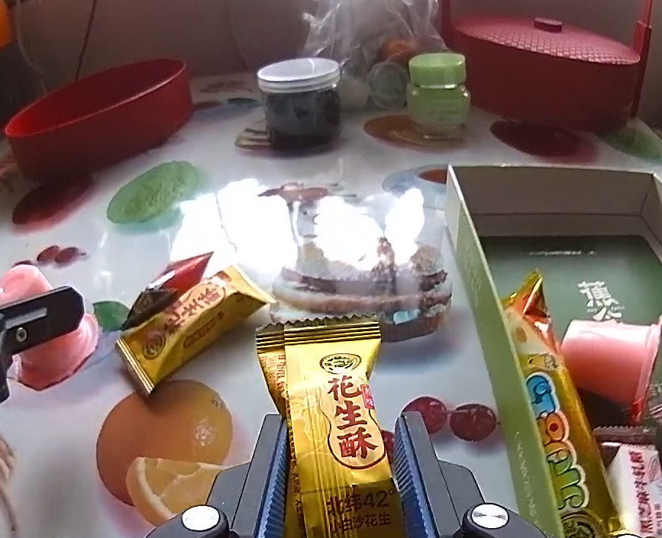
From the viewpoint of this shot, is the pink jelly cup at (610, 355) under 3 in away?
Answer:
no
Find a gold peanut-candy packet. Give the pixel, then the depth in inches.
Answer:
(337, 428), 4.3 in
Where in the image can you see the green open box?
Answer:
(480, 282)
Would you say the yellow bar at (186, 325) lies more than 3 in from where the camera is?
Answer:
yes
